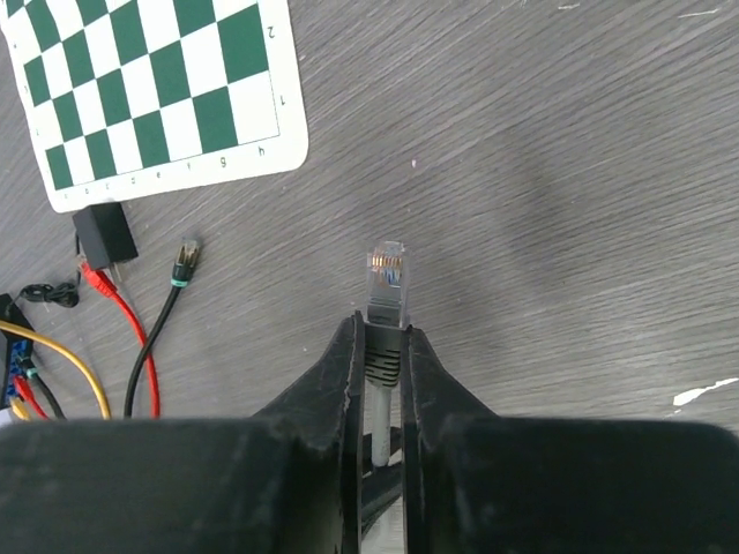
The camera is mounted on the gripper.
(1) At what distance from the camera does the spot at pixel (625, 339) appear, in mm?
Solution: 212 millimetres
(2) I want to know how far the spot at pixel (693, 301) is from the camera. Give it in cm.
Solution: 19.3 centimetres
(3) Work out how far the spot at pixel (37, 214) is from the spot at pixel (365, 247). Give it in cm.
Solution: 40.2 centimetres
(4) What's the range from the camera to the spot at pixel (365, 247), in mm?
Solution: 284 millimetres
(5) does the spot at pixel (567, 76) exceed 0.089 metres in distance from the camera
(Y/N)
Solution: Y
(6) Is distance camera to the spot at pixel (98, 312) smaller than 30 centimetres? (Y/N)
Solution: N
